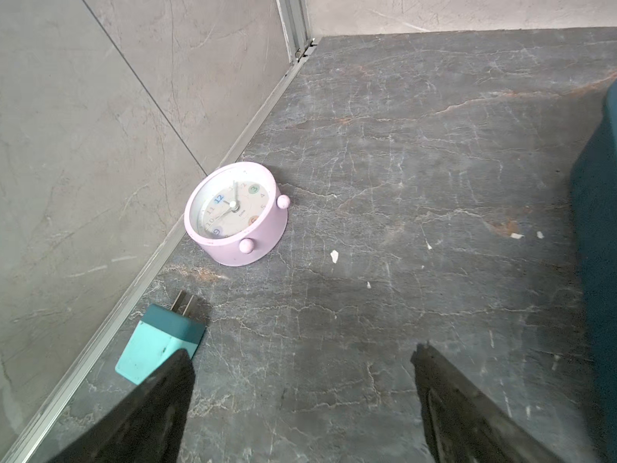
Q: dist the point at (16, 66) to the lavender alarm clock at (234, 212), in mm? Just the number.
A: 177
